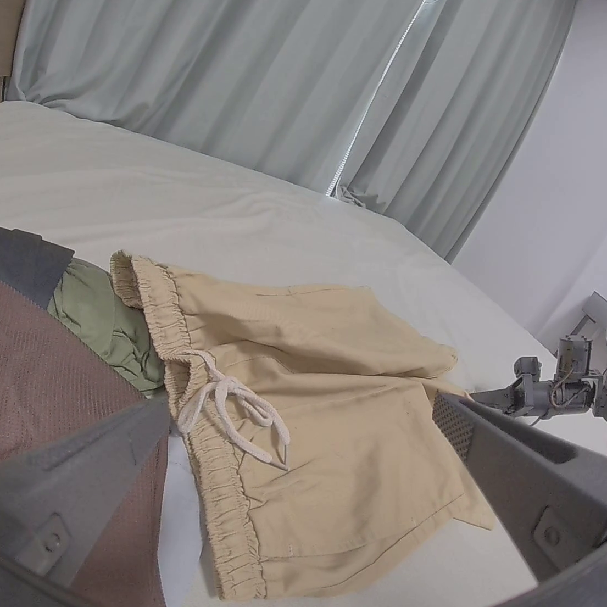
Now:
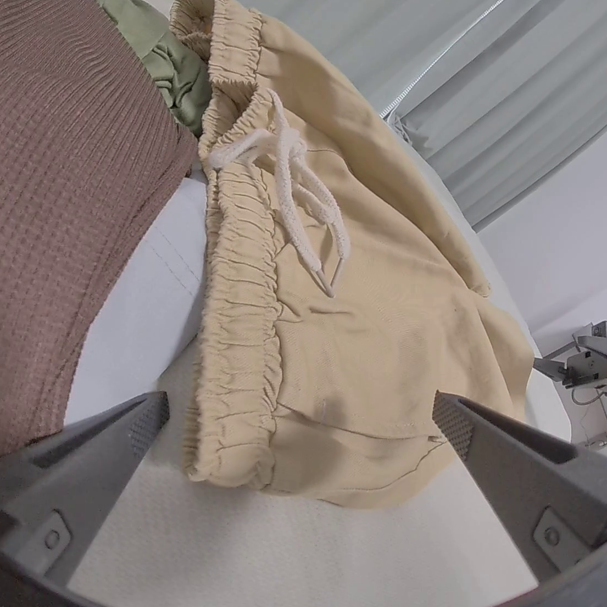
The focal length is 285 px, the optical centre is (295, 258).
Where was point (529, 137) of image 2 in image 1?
[468, 155]
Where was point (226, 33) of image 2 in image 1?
[156, 318]
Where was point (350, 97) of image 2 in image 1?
[259, 324]
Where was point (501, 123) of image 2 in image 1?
[438, 154]
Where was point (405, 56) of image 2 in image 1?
[330, 135]
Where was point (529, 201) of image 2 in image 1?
[491, 209]
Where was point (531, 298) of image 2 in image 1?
[528, 296]
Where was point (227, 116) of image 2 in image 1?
[180, 372]
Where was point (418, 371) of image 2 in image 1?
[370, 492]
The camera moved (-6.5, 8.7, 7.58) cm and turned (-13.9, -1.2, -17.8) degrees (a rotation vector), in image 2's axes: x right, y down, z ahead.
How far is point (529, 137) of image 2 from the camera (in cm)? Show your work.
Same point in image 1: (468, 155)
Lens distortion: too large to triangulate
Depth: about 133.5 cm
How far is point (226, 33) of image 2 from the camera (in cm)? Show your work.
Same point in image 1: (156, 318)
Lens distortion: too large to triangulate
Depth: about 13.0 cm
